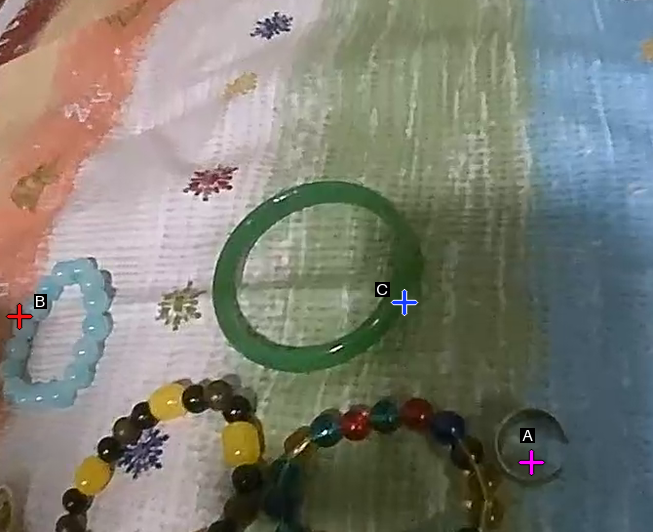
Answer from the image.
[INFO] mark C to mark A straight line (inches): 2.6
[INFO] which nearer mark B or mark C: mark C
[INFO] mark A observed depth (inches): 6.0
